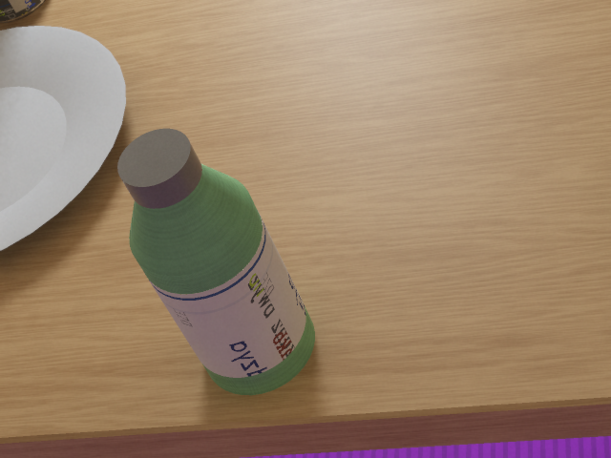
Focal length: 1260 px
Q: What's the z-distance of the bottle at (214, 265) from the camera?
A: Around 19.5 inches.
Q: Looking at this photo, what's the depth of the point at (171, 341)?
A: Looks like 23.5 inches.
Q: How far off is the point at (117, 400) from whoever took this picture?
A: 23.0 inches.
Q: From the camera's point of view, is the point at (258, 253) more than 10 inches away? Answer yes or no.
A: yes
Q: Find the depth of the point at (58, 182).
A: It's about 26.5 inches away.
